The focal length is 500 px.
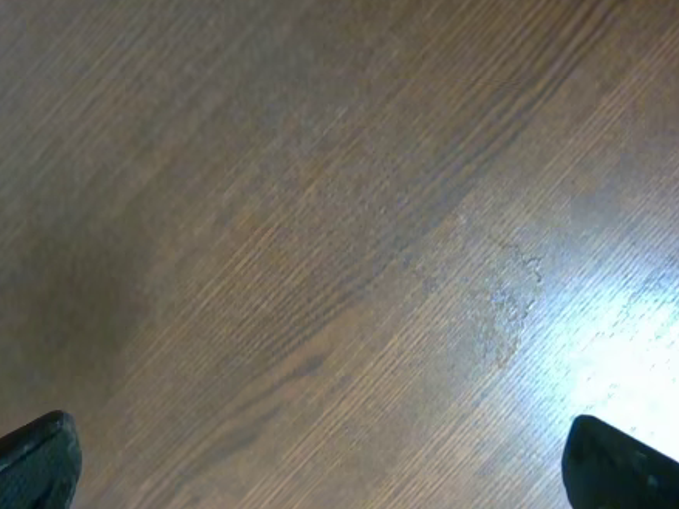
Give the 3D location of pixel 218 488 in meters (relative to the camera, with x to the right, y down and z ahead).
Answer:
(-0.063, 0.122, 0.258)

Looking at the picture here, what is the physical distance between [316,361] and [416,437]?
66mm

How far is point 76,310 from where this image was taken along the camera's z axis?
0.861 ft

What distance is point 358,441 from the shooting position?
0.262 meters

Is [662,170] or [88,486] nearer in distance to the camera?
[88,486]

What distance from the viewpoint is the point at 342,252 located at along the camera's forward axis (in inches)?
10.57

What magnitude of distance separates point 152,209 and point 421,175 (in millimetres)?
146

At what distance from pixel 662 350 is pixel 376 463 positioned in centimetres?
16.2

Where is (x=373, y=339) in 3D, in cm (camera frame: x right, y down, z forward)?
(1.8, 4.5, 26.6)

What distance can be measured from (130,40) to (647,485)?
29.9 cm

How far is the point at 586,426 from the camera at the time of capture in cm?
9.0

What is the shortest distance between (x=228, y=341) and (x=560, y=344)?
0.176 m

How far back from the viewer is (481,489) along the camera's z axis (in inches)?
10.32

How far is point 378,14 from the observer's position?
0.279m

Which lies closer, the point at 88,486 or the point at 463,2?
the point at 88,486

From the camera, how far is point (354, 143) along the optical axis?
0.273m

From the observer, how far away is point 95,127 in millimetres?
270

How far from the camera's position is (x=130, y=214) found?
0.267 m

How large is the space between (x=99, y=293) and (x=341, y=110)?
0.163 metres

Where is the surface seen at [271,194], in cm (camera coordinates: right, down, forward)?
(-3.7, -3.2, 27.0)
